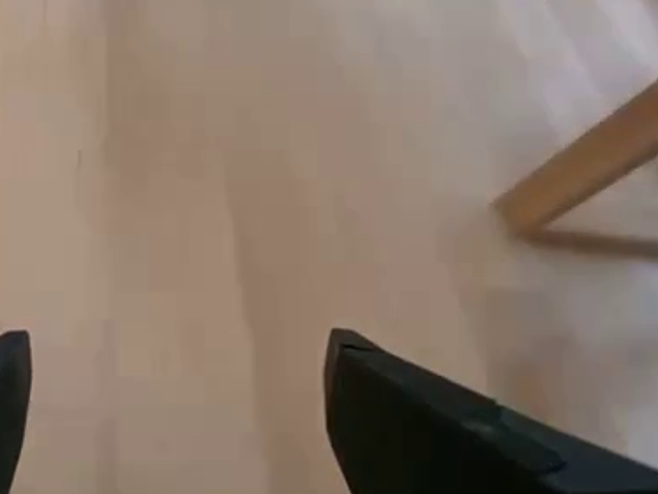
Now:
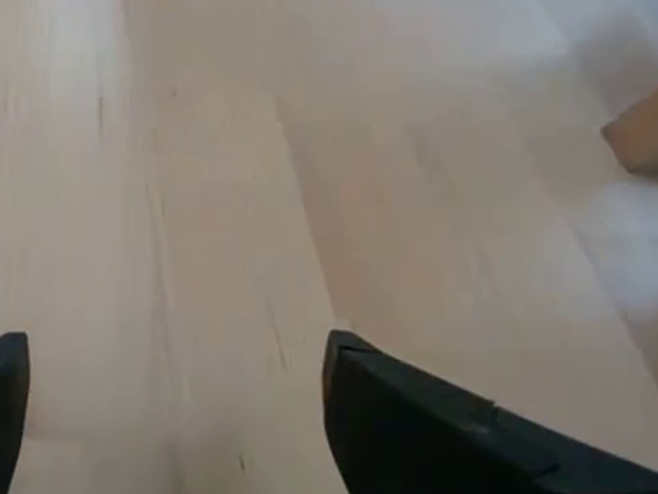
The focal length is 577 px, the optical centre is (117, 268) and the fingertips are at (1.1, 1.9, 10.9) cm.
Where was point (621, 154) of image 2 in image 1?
[510, 220]
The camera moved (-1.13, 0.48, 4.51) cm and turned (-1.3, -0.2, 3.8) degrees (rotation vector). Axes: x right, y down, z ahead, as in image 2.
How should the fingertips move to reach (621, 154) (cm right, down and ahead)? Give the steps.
In image 1: (510, 220)
Lens distortion: small
Corrected for the turn = (510, 220) rotated by (1.3, 0.2, -3.8) degrees = (510, 181)
Parallax in x = 510 - 621 = -111 px
Pixels from centre = 510 - 117 = 393 px
Depth = (focal length × move right - pixels from centre × move ahead) / parallax = (577 × (-1.13) - 393 × 4.51) / (-111) = (-652.01 - 1772.43) / (-111) = -2424.44 / (-111) = 21.8 cm
Right of the camera ≈ 19.4 cm
Down from the camera ≈ -4.4 cm
Offset = (right, down, depth) - fingertips = (19.4, -4.4, 21.8) - (1.1, 1.9, 10.9) = (18.3, -6.3, 10.9) cm
Would closing now pinch that exact spot? no
